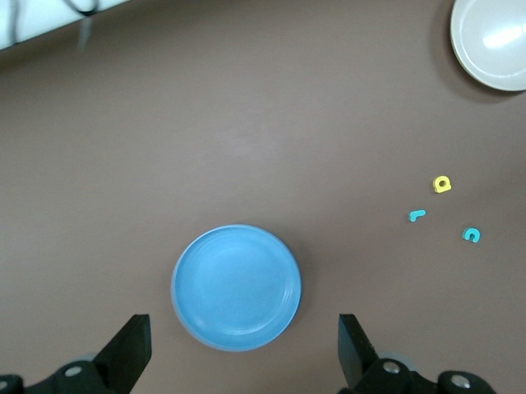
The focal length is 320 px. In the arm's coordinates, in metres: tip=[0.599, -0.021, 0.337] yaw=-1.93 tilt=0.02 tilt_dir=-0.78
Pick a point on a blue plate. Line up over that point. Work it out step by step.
Blue plate: at (236, 286)
Where the gripper would land: (258, 223)
Error right in the image: about -0.037 m
Error up in the image: about -0.100 m
Image right, in the arm's axes = (cos(yaw), sin(yaw)) = (cos(-1.93), sin(-1.93)) = (-0.352, -0.936)
Image up, in the arm's axes = (-sin(yaw), cos(yaw)) = (0.936, -0.352)
Move = error right * image right + error up * image up = -0.037 * (-0.352, -0.936) + (-0.100) * (0.936, -0.352) = (-0.081, 0.070) m
Target = tip + move = (0.599, -0.021) + (-0.081, 0.070) = (0.518, 0.049) m
Distance to move = sqrt((-0.081)^2 + 0.070^2) = 0.107 m
Lined up to begin with (within 0.02 m)? 0.107 >= 0.02, so no
